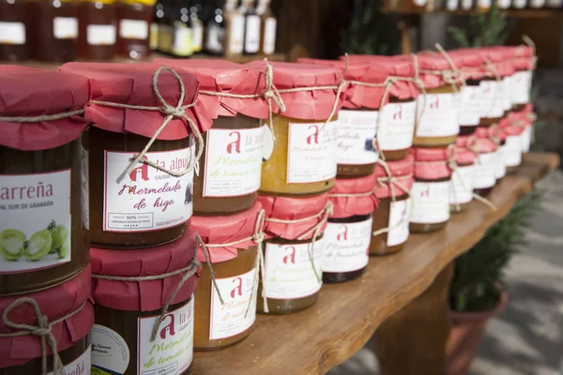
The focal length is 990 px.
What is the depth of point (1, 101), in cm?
58.8
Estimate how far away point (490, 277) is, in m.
1.876
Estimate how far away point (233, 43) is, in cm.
202.2
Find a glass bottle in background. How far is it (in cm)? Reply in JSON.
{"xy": [182, 34], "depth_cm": 188.8}
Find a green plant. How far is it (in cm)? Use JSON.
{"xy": [491, 260], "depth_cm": 190.6}
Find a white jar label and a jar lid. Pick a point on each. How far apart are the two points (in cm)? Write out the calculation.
White jar label: pixel (147, 191), depth ≈ 69.7 cm
Jar lid: pixel (138, 95), depth ≈ 67.2 cm
Gap in the image plane ≈ 6.6 cm
Depth gap = 69.7 − 67.2 = 2.5 cm
Total distance = √(gap in the image plane² + depth gap²) = √(6.6² + 2.5²) = 7.1 cm
